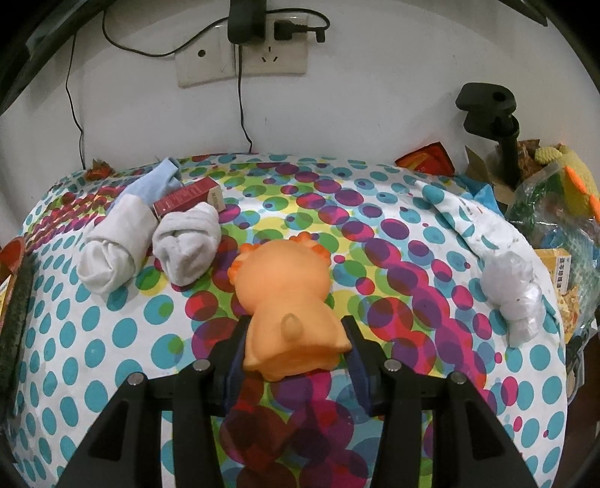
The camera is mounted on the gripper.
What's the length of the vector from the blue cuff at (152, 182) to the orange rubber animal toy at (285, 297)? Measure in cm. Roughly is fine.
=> 18cm.
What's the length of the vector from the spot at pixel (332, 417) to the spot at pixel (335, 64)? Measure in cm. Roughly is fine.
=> 33cm.
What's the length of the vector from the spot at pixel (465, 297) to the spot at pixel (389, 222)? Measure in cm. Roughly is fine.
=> 10cm.
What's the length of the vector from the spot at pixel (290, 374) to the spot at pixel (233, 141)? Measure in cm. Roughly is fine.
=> 30cm.
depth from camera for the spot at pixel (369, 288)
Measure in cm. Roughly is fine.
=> 15cm.
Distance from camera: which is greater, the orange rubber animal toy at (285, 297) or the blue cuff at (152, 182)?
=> The blue cuff.
